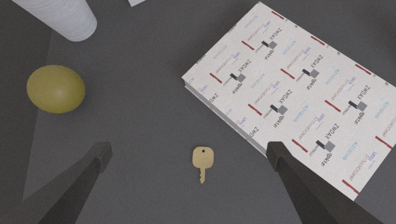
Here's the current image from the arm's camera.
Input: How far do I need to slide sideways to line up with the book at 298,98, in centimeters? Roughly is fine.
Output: 13 centimeters right.
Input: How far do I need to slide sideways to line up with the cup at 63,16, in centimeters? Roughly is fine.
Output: 18 centimeters left.
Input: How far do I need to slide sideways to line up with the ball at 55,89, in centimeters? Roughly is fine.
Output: 17 centimeters left.
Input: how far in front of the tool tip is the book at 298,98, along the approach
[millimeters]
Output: 122 millimeters.
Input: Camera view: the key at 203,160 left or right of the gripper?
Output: Right.
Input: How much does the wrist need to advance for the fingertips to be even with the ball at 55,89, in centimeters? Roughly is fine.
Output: 14 centimeters.
